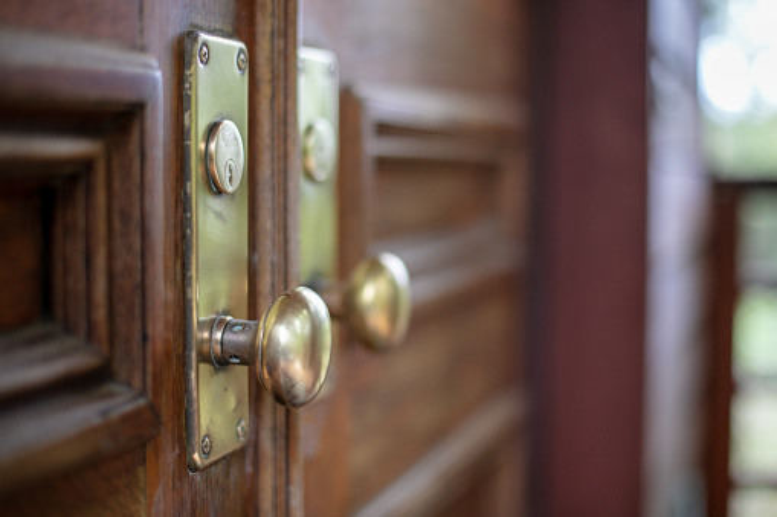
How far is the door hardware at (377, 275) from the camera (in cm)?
44.3
